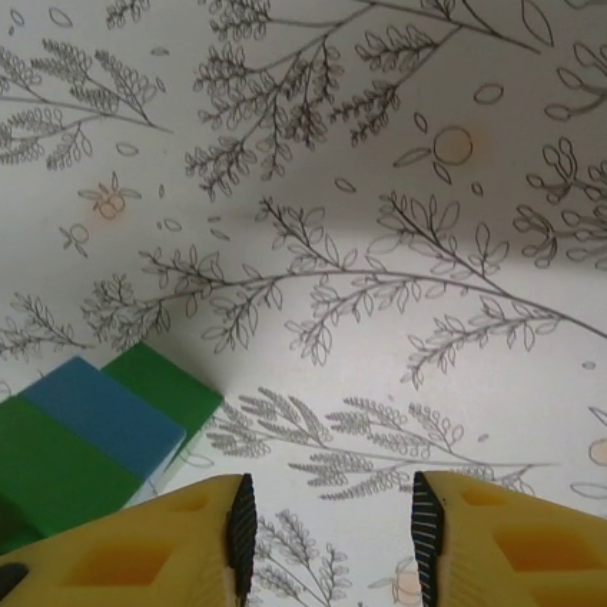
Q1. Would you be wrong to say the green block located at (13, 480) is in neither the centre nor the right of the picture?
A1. No.

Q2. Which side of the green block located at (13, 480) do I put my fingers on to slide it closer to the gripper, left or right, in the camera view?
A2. Left.

